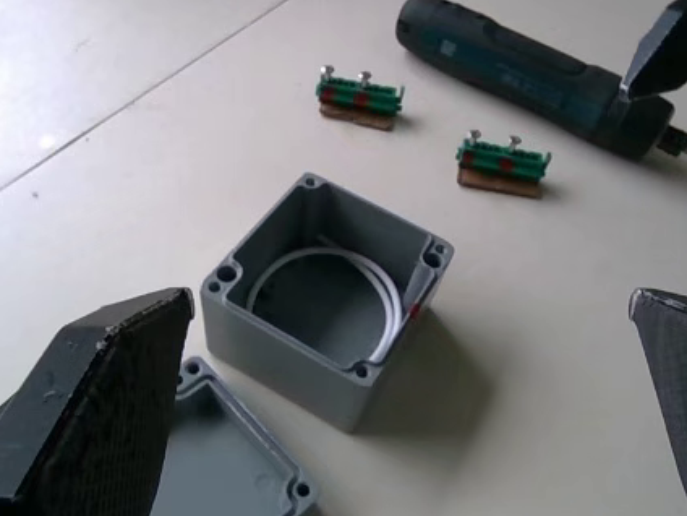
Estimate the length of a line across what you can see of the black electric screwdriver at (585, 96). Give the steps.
Actual size ≈ 3.8 cm
Opposite edges: (570, 130), (599, 69)
Size in the image = √((599 − 570)² + (130 − 69)²) = 68 px
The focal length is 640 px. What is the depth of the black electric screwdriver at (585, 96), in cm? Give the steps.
Depth = focal length × actual size ÷ size in the image = 640 × 3.8 ÷ 68 = 35.8 cm
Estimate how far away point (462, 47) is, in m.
0.385
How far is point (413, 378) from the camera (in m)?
0.270
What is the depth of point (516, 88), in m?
0.383
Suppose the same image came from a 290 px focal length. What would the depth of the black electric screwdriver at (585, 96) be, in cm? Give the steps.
Depth = focal length × actual size ÷ size in the image = 290 × 3.8 ÷ 68 = 16.2 cm
